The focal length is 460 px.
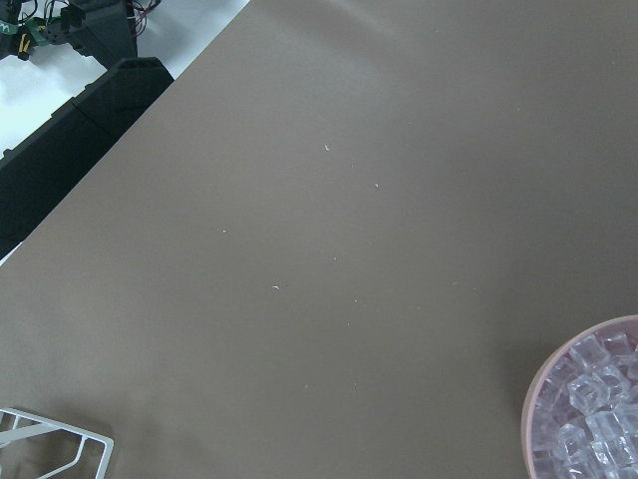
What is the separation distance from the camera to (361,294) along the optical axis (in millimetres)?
480

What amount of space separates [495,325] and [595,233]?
141 millimetres

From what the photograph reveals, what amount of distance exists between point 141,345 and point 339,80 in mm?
368

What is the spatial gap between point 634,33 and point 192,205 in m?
0.531

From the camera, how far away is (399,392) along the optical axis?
45.5cm

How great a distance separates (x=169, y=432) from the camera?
1.534 ft

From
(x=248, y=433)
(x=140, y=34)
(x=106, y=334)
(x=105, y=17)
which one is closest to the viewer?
(x=248, y=433)

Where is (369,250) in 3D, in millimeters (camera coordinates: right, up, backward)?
(53, -9, -489)

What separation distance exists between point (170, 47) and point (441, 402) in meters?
0.614

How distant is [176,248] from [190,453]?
21.1 centimetres

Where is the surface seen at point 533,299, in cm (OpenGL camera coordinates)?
(21.3, -5.7, -46.2)

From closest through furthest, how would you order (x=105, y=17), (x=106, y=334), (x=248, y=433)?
1. (x=248, y=433)
2. (x=106, y=334)
3. (x=105, y=17)

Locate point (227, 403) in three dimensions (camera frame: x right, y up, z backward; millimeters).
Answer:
(-93, -163, -468)

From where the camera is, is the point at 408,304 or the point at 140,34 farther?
the point at 140,34

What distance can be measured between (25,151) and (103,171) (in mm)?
80

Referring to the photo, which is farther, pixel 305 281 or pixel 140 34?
pixel 140 34

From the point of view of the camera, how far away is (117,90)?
53.4cm

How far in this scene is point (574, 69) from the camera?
1.682 feet

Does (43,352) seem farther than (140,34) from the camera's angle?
No

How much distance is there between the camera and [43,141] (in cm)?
51.2

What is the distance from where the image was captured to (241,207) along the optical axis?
0.515m

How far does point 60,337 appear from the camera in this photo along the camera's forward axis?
0.501m

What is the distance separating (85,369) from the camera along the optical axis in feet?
1.611
